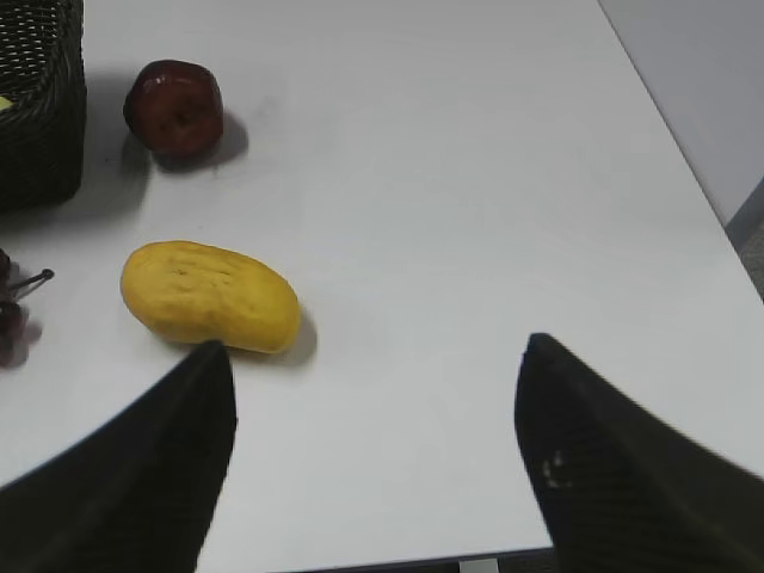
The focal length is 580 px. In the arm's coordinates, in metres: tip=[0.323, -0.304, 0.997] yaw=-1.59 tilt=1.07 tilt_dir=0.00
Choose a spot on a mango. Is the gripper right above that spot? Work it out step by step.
Mango: pixel (209, 297)
Spot straight below the gripper: below the picture
Offset right in the picture ~ -0.094 m
Offset up in the picture ~ 0.129 m
Picture right, in the arm's axes = (cos(yaw), sin(yaw)) = (cos(-1.59), sin(-1.59)) = (-0.019, -1.000)
Picture up, in the arm's axes = (-sin(yaw), cos(yaw)) = (1.000, -0.019)
Move = offset right * picture right + offset up * picture up = -0.094 * (-0.019, -1.000) + 0.129 * (1.000, -0.019) = (0.131, 0.092) m
New position = tip + move = (0.323, -0.304) + (0.131, 0.092) = (0.454, -0.212) m
Length of the move = sqrt(0.131**2 + 0.092**2) = 0.160 m
Lined up (within 0.02 m)? 0.160 >= 0.02, so no
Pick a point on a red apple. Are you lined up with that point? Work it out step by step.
Red apple: pixel (174, 108)
Spot straight below the gripper: below the picture
Offset right in the picture ~ -0.146 m
Offset up in the picture ~ 0.296 m
Picture right, in the arm's axes = (cos(yaw), sin(yaw)) = (cos(-1.59), sin(-1.59)) = (-0.019, -1.000)
Picture up, in the arm's axes = (-sin(yaw), cos(yaw)) = (1.000, -0.019)
Move = offset right * picture right + offset up * picture up = -0.146 * (-0.019, -1.000) + 0.296 * (1.000, -0.019) = (0.299, 0.140) m
New position = tip + move = (0.323, -0.304) + (0.299, 0.140) = (0.622, -0.164) m
Length of the move = sqrt(0.299**2 + 0.140**2) = 0.330 m
Lined up (within 0.02 m)? 0.330 >= 0.02, so no
